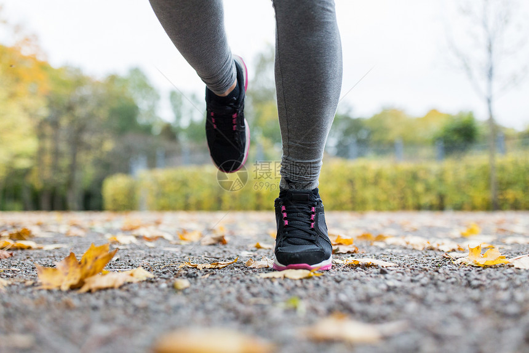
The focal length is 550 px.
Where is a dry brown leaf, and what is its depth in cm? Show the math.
Pixel: (350, 331)
Opposite edges: (301, 331), (401, 329)
Size in the image = sqrt((401 - 301)^2 + (331 - 329)^2) = 100 px
Actual size ≈ 11.6 cm
Distance = focal length * actual size / size in the image = 550 * 11.6 / 100 = 63.8 cm
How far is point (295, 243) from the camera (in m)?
0.933
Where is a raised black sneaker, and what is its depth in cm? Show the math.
Pixel: (229, 125)
Opposite edges: (225, 171), (234, 55)
Size in the image = sqrt((234 - 225)^2 + (171 - 55)^2) = 116 px
Actual size ≈ 24.9 cm
Distance = focal length * actual size / size in the image = 550 * 24.9 / 116 = 118.1 cm
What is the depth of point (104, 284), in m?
0.792
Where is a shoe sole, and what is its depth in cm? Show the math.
Pixel: (245, 121)
Opposite edges: (234, 172), (243, 60)
Size in the image = sqrt((243 - 234)^2 + (172 - 60)^2) = 112 px
Actual size ≈ 24.6 cm
Distance = focal length * actual size / size in the image = 550 * 24.6 / 112 = 120.8 cm
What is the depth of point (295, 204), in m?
0.957
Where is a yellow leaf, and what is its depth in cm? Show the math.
Pixel: (75, 268)
Opposite edges: (41, 283), (117, 250)
Size in the image = sqrt((117 - 41)^2 + (283 - 250)^2) = 83 px
Actual size ≈ 12.3 cm
Distance = focal length * actual size / size in the image = 550 * 12.3 / 83 = 81.5 cm
